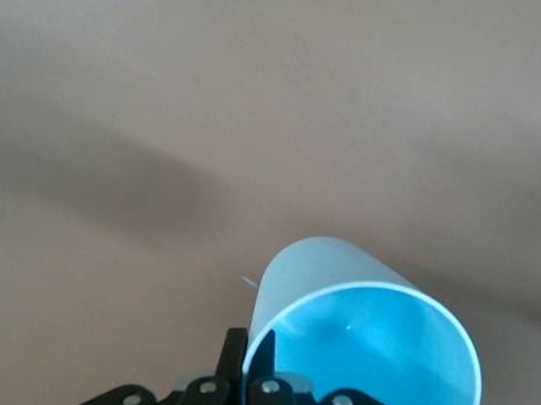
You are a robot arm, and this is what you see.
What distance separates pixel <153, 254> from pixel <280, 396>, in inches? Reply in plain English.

Approximately 11.6 inches.

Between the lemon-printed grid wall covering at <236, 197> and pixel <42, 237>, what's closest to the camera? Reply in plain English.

The camera can't see the lemon-printed grid wall covering from here.

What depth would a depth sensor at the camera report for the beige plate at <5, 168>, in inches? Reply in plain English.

No beige plate in view, so I can't say.

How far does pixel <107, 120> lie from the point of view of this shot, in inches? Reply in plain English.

About 14.2 inches from the camera.

